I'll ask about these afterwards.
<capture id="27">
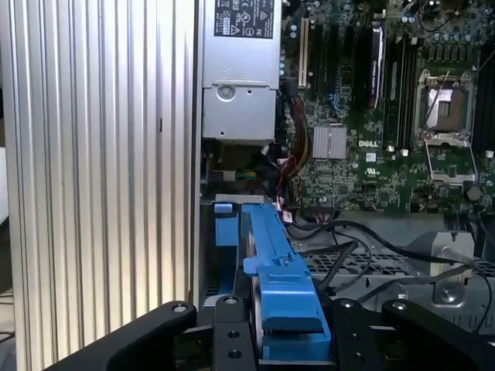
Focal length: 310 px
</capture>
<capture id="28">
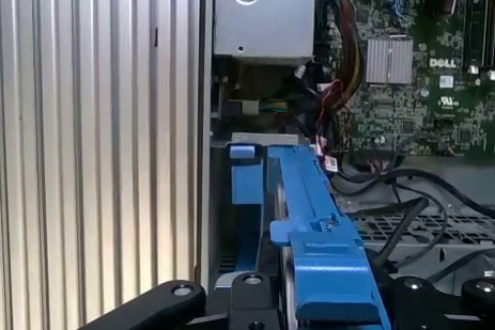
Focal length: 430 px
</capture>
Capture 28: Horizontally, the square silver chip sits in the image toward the right.
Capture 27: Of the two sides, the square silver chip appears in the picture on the right.
